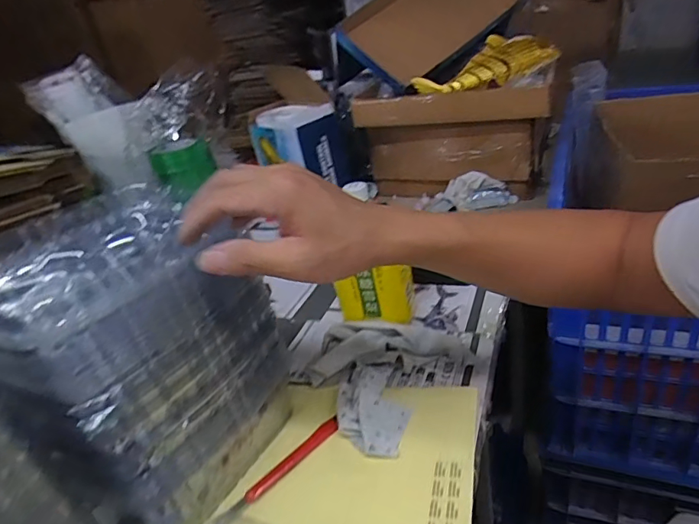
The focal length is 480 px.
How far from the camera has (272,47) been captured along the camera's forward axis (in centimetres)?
119.0

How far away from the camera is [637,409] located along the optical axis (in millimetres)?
684

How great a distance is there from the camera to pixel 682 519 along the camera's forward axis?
469mm

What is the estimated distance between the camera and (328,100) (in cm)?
93.5

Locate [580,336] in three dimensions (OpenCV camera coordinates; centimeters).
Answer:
(33.6, 10.8, 66.2)

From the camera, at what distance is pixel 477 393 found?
52.4 centimetres

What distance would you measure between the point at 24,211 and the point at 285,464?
58.0 centimetres

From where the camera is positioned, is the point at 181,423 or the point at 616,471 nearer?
the point at 181,423

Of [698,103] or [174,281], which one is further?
[698,103]

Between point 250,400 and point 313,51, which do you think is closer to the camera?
point 250,400

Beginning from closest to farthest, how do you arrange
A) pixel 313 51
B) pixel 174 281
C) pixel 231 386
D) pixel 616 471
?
pixel 174 281 → pixel 231 386 → pixel 616 471 → pixel 313 51

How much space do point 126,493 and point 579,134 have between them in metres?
1.095

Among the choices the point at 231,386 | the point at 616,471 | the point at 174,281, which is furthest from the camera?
the point at 616,471

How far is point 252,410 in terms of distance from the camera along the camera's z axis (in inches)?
19.07

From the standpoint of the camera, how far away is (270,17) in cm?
113.8

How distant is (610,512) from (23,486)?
2.967 ft

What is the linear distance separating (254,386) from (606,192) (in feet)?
2.349

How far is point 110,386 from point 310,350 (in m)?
0.316

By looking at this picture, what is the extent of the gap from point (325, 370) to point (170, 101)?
542 millimetres

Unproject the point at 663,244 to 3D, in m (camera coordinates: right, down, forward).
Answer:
(0.223, -0.012, 0.317)

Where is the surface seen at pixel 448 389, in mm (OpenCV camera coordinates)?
(114, 146, 537)

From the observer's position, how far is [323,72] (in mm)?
1193

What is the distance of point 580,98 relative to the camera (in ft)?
3.326
